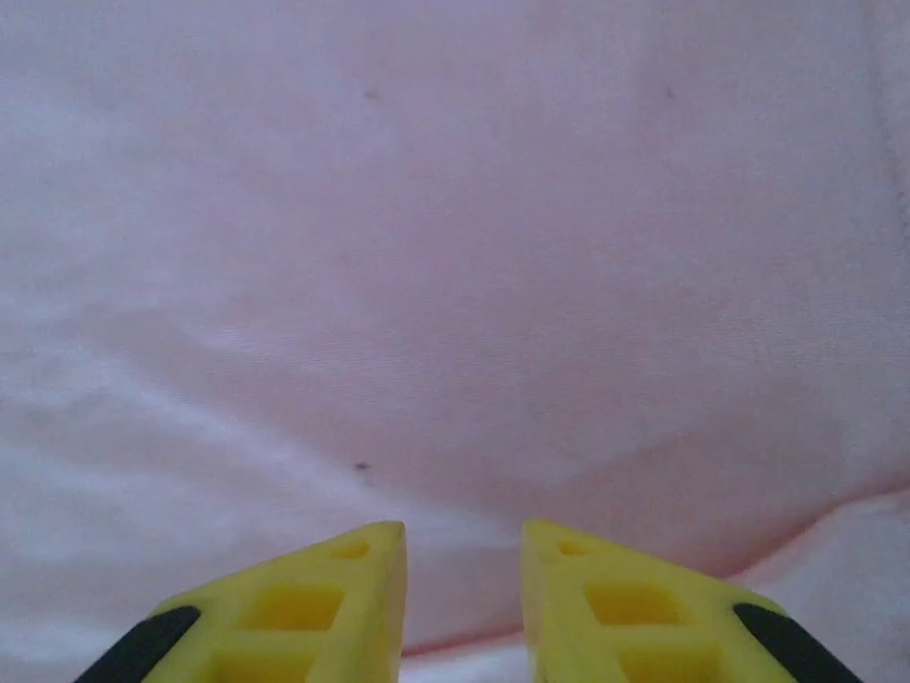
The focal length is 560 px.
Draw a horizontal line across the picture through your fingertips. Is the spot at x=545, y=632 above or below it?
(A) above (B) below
(B)
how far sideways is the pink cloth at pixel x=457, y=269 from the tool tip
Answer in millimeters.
left 1 mm
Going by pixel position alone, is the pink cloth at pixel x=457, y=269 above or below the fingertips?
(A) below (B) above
(B)
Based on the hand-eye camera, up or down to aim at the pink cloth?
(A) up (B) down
(A)
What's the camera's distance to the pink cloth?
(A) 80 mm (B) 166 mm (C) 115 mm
(C)
